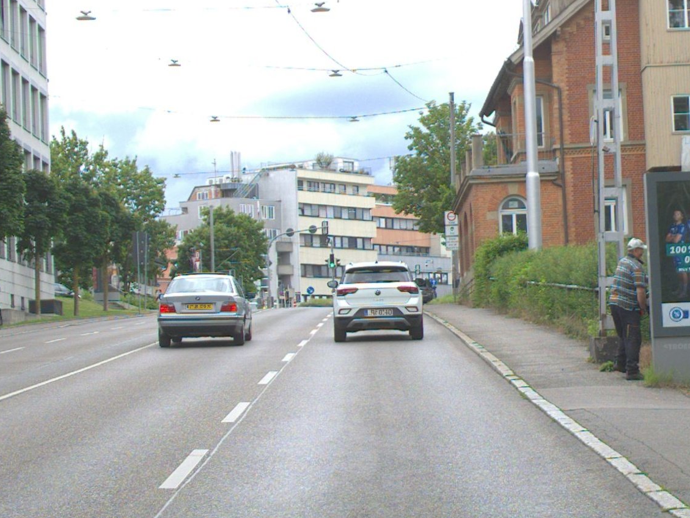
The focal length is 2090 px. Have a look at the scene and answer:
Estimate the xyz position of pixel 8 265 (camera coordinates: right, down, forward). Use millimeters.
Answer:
(-12296, 235, 76971)

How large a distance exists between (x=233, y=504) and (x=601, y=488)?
265 centimetres

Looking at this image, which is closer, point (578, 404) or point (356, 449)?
point (356, 449)

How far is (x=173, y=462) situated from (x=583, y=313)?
81.9 feet

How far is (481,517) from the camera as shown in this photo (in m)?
12.6

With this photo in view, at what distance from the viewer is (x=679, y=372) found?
80.8 feet

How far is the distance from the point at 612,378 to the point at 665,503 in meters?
12.8

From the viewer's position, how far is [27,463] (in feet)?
53.4

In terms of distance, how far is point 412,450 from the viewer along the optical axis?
1723 cm

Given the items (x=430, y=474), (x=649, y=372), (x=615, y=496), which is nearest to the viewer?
(x=615, y=496)

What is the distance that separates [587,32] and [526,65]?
2372 millimetres

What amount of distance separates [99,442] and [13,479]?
124 inches

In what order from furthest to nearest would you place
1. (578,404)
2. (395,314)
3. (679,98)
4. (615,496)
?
(679,98), (395,314), (578,404), (615,496)

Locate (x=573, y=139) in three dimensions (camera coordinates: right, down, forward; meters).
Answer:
(7.99, -4.17, 73.14)

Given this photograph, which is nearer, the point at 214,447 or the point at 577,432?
the point at 214,447

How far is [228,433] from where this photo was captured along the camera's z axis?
18668mm

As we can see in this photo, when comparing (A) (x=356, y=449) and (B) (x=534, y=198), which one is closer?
(A) (x=356, y=449)

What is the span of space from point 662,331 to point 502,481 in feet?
36.9

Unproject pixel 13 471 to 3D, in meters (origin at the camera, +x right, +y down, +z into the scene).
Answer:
(-2.46, 1.57, 15.59)

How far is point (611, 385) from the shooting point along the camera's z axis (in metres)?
25.0

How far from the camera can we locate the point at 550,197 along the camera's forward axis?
194ft

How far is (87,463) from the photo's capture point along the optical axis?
16.1 metres

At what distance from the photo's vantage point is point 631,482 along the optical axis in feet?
48.0
